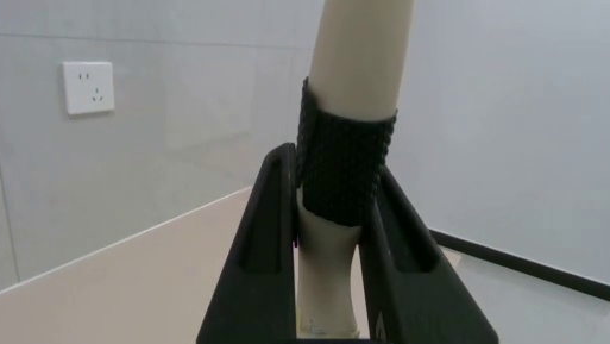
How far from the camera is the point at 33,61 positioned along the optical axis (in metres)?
0.509

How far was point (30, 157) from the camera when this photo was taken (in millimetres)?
539

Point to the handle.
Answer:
(362, 81)

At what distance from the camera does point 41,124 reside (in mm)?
539

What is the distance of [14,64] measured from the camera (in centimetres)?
49.2

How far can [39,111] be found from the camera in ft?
1.745
